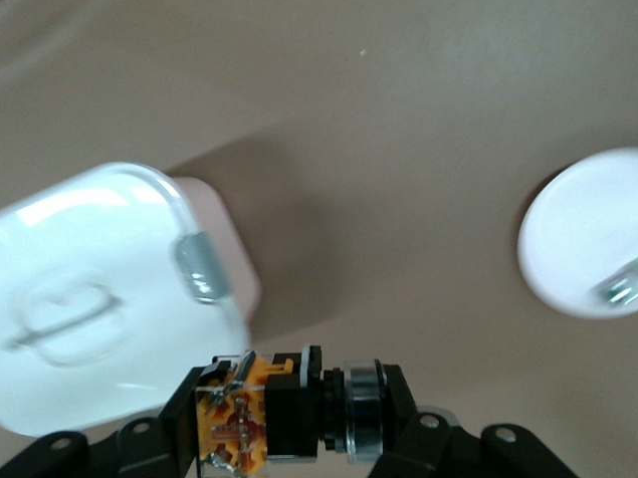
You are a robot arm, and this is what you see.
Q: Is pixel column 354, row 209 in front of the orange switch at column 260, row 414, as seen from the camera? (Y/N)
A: N
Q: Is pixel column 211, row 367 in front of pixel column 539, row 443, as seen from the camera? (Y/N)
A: N
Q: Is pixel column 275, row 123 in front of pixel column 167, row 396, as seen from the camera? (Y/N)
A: N
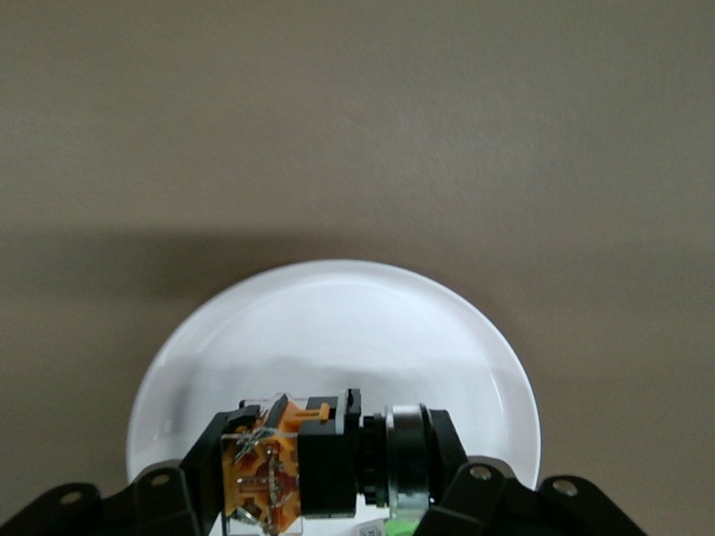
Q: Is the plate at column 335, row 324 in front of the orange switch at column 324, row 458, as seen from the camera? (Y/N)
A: N
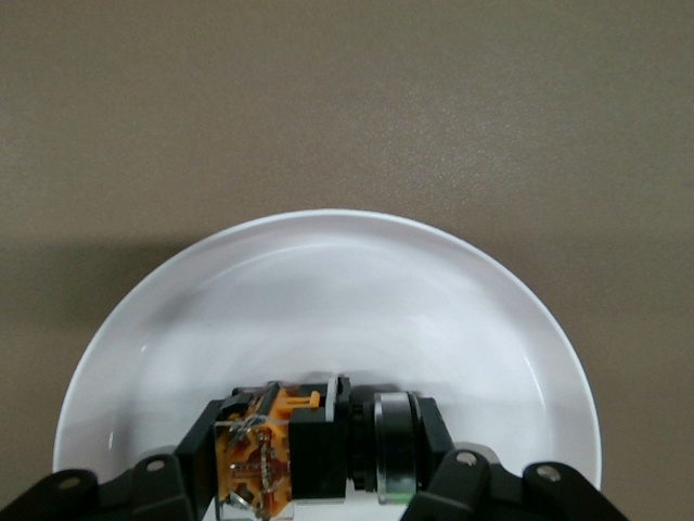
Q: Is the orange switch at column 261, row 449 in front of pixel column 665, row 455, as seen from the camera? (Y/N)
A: Y
